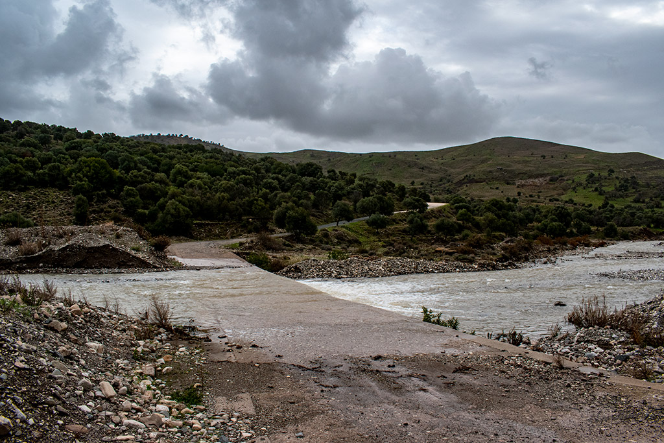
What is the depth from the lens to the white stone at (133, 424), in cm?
532.0
